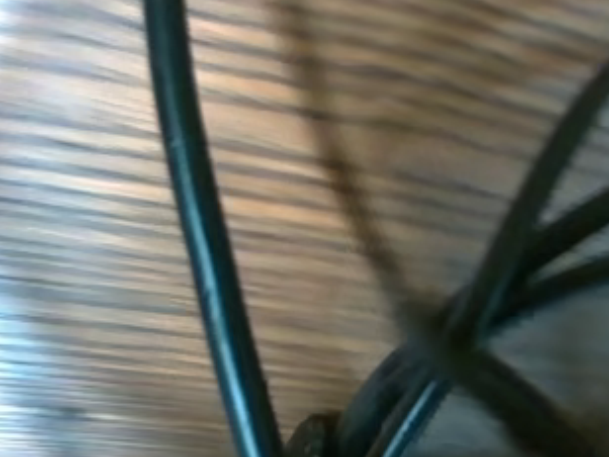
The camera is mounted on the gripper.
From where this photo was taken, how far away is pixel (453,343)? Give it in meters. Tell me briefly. 0.090 m.
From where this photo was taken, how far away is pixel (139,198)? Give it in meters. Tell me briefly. 0.083 m.
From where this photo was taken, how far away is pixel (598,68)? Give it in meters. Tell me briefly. 0.083 m.
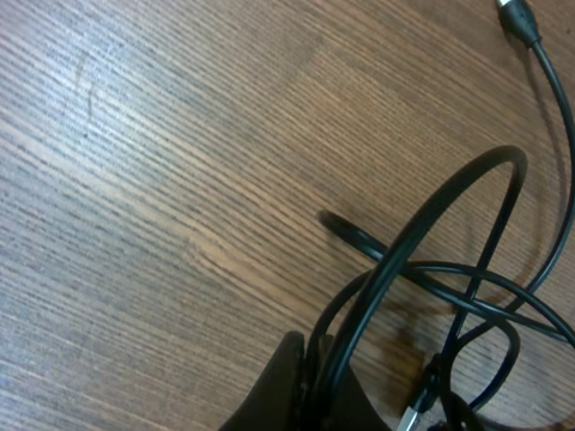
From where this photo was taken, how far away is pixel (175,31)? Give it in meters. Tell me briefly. 0.146 m.
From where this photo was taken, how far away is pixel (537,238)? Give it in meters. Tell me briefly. 0.167 m.
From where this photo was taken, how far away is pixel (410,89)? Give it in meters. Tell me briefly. 0.159 m.
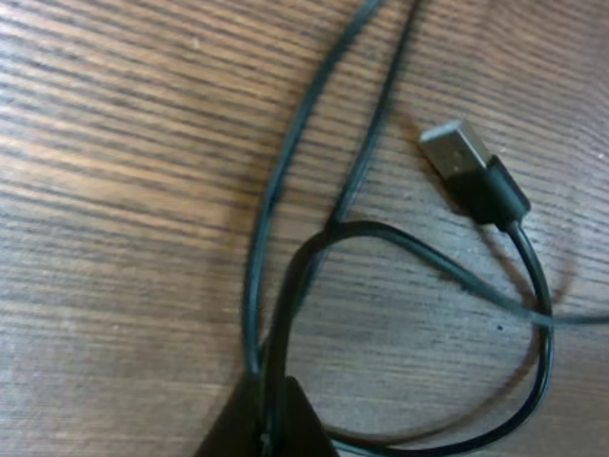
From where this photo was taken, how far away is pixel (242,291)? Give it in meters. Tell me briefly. 0.112 m.
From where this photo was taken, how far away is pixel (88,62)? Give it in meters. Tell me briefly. 0.090 m.
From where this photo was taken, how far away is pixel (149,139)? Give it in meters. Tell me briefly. 0.097 m.
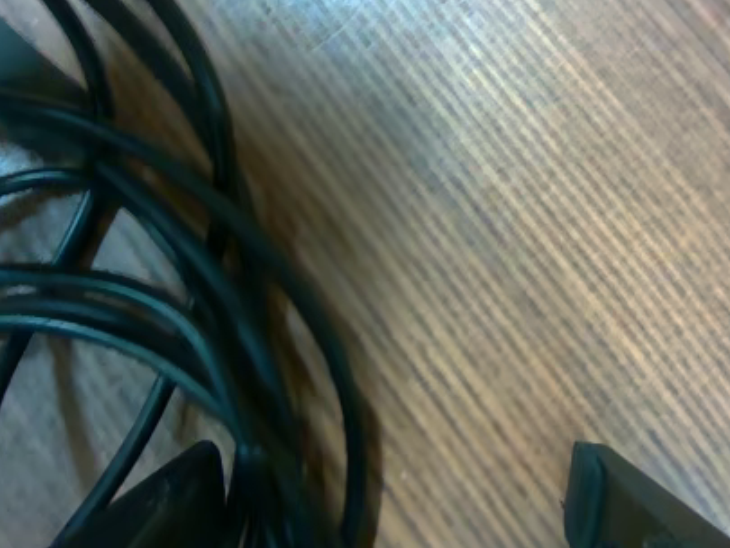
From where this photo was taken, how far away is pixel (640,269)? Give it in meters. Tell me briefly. 0.097 m.
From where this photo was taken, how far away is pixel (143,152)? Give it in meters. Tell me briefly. 0.101 m.
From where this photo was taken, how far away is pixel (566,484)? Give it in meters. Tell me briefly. 0.097 m.
